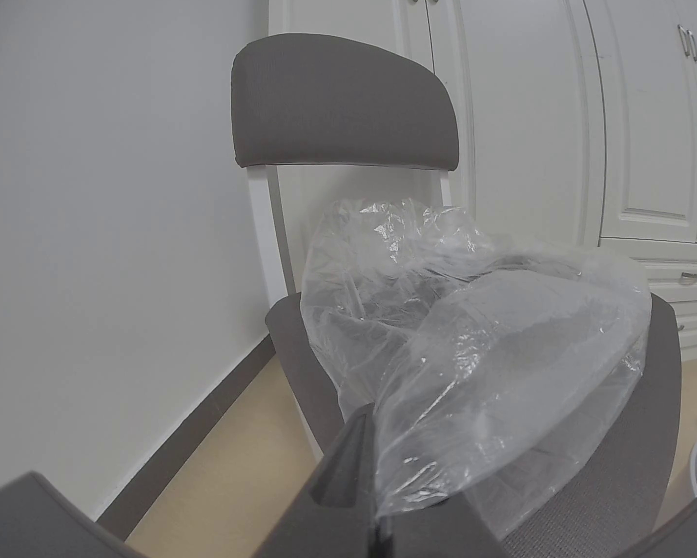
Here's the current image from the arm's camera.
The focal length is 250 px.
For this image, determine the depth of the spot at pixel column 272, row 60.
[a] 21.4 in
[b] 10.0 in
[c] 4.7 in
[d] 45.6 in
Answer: b
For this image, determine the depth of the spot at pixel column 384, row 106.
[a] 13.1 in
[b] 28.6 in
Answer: a
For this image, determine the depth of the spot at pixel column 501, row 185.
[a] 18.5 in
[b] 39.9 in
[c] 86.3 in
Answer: a
